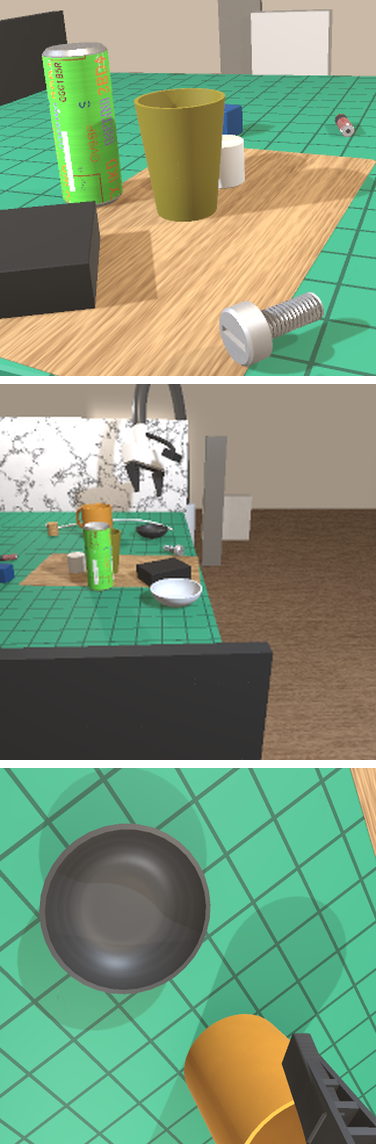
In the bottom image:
Camera distance of the mug at (243, 1082)?
Answer: Around 22.3 centimeters
Pixel (359, 976) is less than 20 centimeters from camera, true? Write 1 for yes and 0 for no.
Answer: 0
Need depth of pixel (359, 972) from the camera.
Answer: Around 31.3 centimeters
Depth reading at pixel (74, 1059)?
Answer: Around 25.1 centimeters
Can you estimate how far pixel (49, 1104) is from the mug at (243, 1082)?
Answer: Around 14.7 centimeters
distance camera the bowl at (124, 908)
Answer: Around 22.4 centimeters
